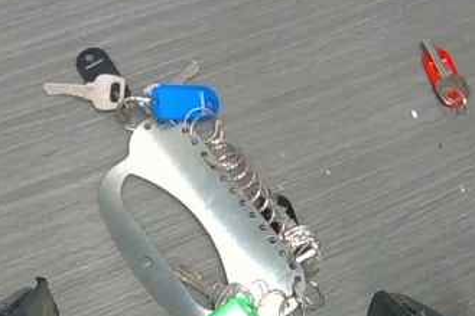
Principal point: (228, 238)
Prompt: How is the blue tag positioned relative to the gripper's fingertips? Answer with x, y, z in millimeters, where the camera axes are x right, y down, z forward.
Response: -31, -104, 207

